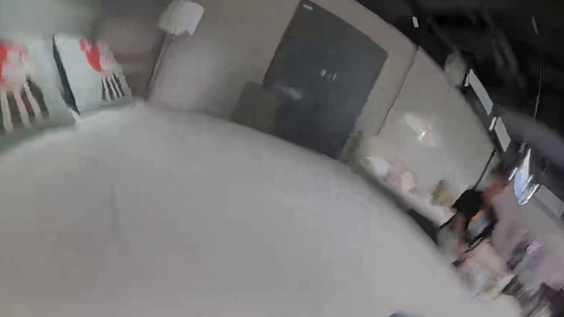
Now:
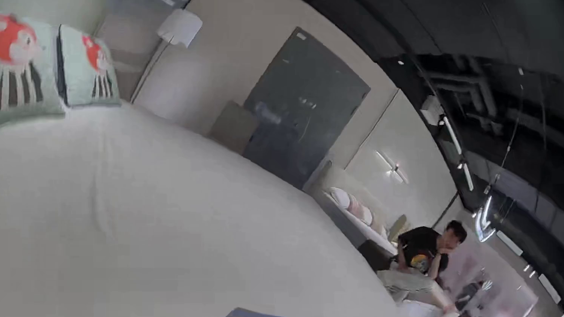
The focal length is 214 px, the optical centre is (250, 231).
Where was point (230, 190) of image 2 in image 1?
[262, 173]
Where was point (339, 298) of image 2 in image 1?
[391, 281]
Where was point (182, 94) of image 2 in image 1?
[198, 83]
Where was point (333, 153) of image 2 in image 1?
[362, 122]
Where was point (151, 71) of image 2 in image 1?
[161, 66]
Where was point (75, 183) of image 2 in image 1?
[90, 191]
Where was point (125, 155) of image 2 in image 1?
[143, 153]
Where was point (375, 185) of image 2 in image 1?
[409, 152]
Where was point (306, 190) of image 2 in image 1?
[342, 162]
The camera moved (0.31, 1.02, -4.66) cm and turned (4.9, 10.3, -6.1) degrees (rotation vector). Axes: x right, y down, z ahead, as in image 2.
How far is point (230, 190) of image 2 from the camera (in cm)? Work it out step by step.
Same point in image 1: (262, 173)
Lens distortion: small
With the camera's turn undone = (262, 173) rotated by (-4.9, -10.3, 6.1) degrees = (229, 192)
Parallax in y = 192 - 190 = 2 px, too small to triangulate
Depth by eye ≈ 66.4 cm
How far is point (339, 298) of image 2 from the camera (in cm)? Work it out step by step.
Same point in image 1: (391, 281)
Lens distortion: too large to triangulate
Depth by eye ≈ 48.9 cm
